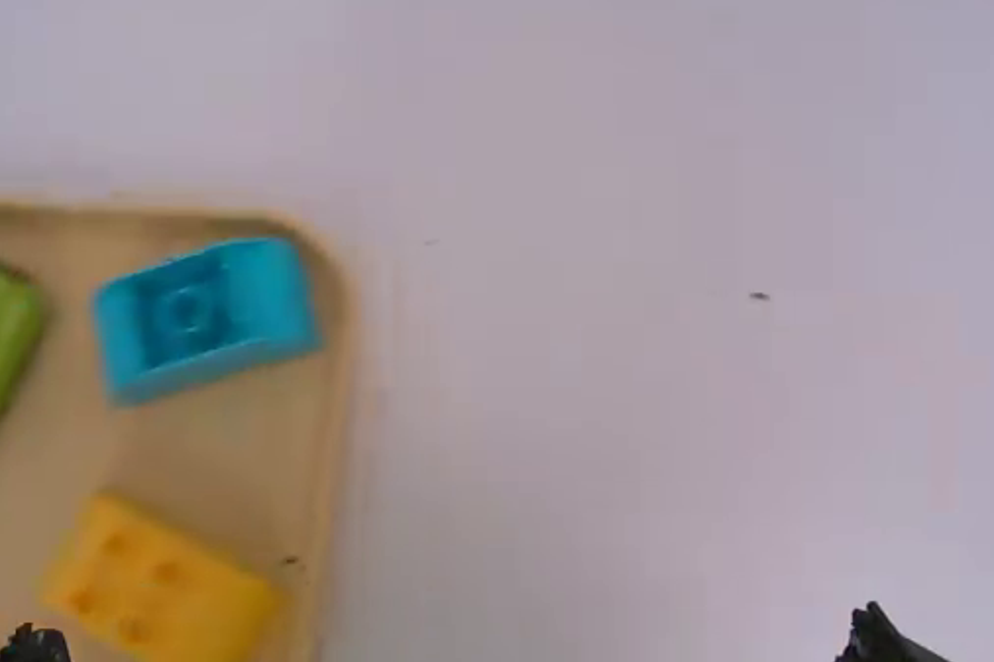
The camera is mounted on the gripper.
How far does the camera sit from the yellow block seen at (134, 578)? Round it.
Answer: 21 cm.
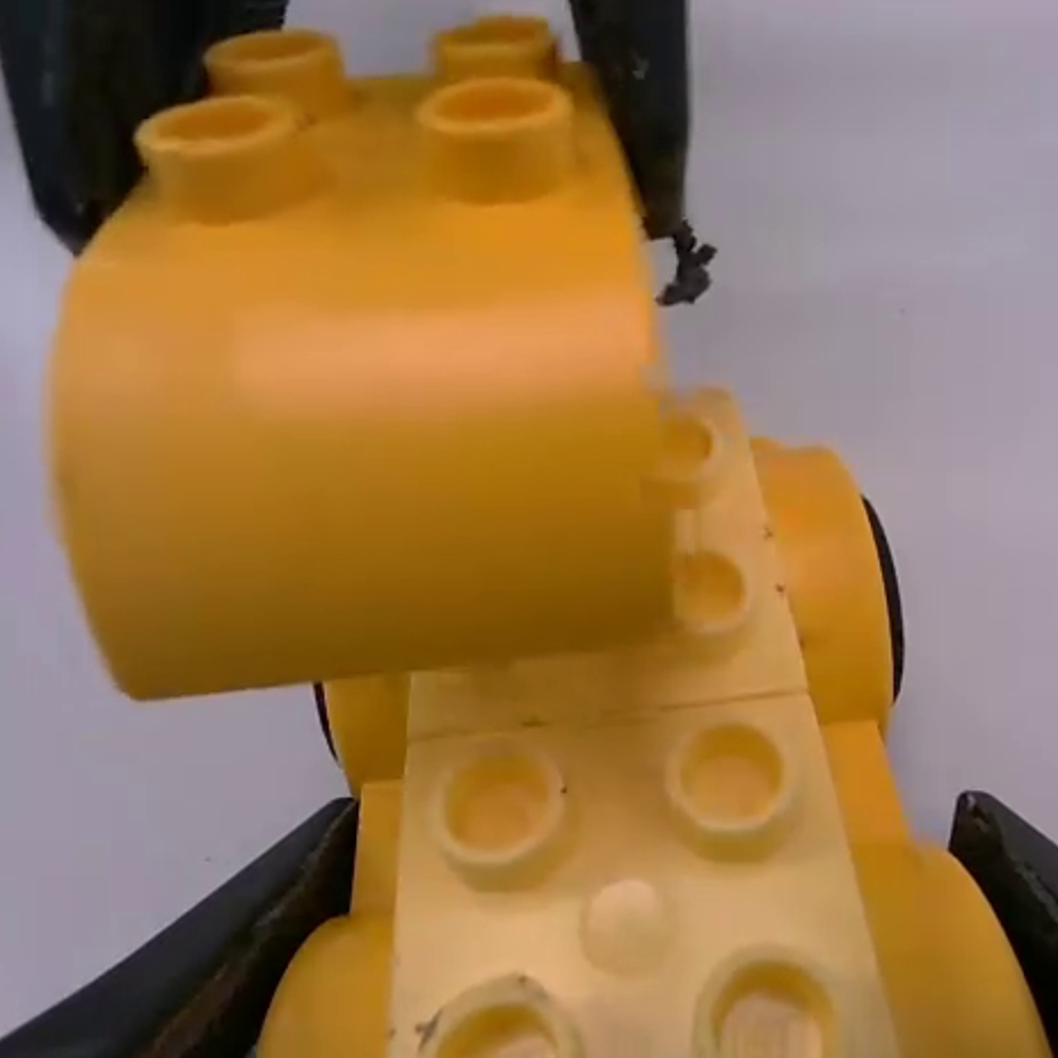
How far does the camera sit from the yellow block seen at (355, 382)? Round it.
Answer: 5 cm.
